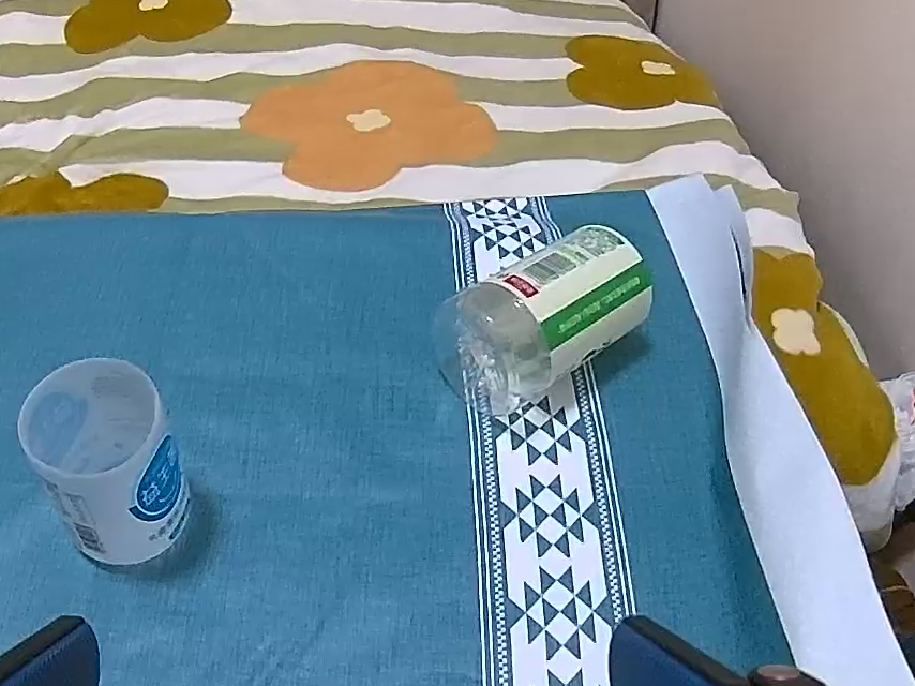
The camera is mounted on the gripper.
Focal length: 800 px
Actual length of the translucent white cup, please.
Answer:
0.089 m
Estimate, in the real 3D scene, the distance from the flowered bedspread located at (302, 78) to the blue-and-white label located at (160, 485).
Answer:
0.765 m
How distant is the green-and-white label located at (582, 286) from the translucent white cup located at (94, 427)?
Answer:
0.230 m
